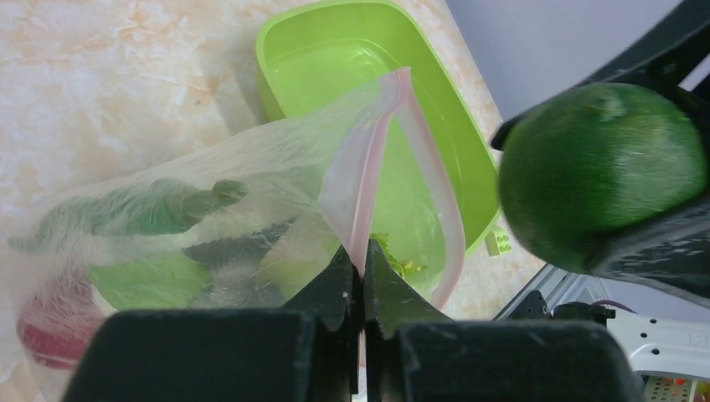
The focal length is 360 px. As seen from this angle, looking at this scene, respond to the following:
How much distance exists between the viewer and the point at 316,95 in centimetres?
49.5

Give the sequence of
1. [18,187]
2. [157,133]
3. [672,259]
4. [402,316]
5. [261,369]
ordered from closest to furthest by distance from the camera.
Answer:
[261,369] → [402,316] → [672,259] → [18,187] → [157,133]

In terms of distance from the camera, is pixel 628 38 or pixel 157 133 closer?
pixel 157 133

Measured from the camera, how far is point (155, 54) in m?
0.393

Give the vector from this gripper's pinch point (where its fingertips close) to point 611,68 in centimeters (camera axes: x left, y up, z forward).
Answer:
(-11.0, 7.8, 0.8)

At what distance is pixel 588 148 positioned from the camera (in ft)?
0.356

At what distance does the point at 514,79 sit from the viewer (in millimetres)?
739

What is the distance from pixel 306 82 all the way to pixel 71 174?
0.287 metres

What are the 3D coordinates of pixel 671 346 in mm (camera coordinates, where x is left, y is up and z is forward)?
(-348, -163, 401)

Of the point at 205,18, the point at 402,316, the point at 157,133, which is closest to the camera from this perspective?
the point at 402,316

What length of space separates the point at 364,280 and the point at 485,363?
0.236ft

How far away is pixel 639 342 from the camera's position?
416 mm

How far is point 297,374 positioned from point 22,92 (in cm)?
43.2

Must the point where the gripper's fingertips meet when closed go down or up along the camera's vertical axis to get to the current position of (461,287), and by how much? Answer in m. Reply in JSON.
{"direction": "down", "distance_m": 0.112}

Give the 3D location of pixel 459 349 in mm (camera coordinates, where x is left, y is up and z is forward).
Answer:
(-9, -13, 32)

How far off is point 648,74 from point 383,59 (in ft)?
1.510

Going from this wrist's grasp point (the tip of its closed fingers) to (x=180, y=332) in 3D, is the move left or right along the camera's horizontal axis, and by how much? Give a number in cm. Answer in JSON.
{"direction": "left", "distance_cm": 1.7}

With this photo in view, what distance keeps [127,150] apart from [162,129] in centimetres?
4.0

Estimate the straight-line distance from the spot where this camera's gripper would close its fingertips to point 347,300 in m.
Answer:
0.064

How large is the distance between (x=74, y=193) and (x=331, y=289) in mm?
335

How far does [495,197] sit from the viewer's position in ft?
1.742

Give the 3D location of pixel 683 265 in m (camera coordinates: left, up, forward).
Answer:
(-0.107, -0.021, 0.119)

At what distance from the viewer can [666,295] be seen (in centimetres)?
68.0

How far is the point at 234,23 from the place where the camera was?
1.497 feet

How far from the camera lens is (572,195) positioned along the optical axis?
0.365 ft

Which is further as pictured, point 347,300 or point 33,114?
point 33,114
